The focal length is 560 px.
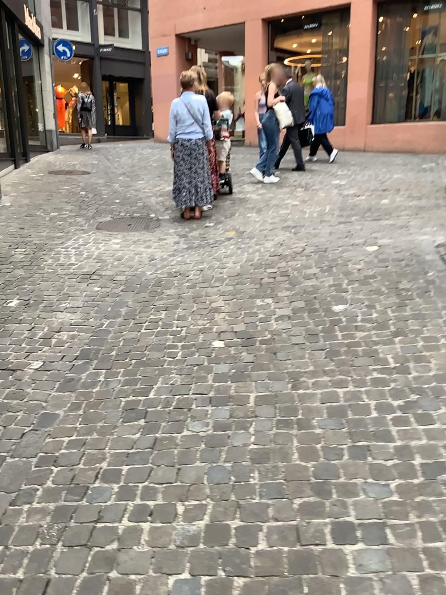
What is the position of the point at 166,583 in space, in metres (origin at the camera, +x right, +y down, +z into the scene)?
(-0.17, 0.85, 1.65)

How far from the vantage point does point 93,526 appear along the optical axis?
6.21ft

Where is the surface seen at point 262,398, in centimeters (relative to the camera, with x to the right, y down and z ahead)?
(18, 47, 258)

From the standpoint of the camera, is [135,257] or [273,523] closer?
[273,523]

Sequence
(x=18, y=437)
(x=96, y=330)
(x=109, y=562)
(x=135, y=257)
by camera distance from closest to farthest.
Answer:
(x=109, y=562) → (x=18, y=437) → (x=96, y=330) → (x=135, y=257)

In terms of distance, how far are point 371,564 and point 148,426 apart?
1.12m

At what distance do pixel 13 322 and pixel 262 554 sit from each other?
8.20 feet

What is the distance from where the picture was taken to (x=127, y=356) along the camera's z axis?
10.3ft

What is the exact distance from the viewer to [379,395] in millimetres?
2508

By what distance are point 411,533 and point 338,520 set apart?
0.23 metres

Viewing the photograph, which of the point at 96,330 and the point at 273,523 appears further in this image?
the point at 96,330

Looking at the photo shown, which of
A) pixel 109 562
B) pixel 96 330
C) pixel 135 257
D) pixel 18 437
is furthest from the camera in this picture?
pixel 135 257

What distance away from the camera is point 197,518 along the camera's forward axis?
190 cm

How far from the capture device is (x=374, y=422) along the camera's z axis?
91.6 inches

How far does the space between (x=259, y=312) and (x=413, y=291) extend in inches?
39.4

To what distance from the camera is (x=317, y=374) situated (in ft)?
8.98

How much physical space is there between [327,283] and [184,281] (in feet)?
3.55

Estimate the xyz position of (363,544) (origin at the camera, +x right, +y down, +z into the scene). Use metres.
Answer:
(0.44, 0.77, 1.73)

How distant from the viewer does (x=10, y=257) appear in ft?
16.3

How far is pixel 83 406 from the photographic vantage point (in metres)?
2.65

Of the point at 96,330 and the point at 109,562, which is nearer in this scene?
the point at 109,562

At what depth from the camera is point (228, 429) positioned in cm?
237

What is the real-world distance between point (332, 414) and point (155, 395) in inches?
33.4
